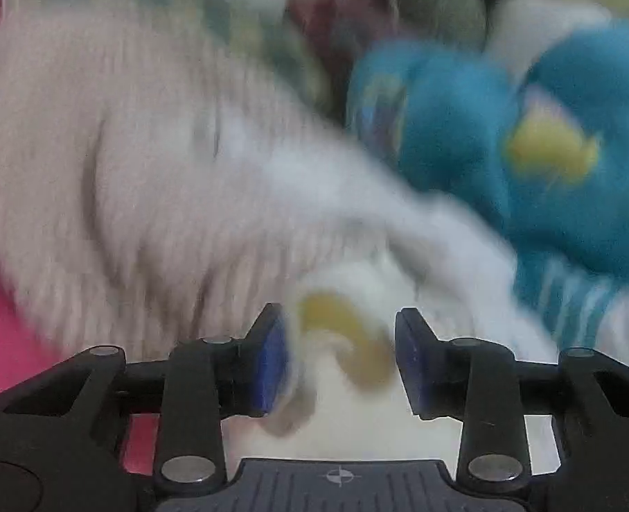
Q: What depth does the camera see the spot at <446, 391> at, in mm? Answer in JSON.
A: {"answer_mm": 103}
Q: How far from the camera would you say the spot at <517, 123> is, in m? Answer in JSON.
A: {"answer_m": 0.475}
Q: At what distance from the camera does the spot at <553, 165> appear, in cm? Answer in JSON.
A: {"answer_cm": 46.4}
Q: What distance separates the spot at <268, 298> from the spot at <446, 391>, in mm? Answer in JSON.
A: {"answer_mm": 196}
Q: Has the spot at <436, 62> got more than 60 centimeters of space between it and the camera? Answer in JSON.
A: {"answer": false}
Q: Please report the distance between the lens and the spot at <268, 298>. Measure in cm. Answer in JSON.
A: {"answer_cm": 29.2}
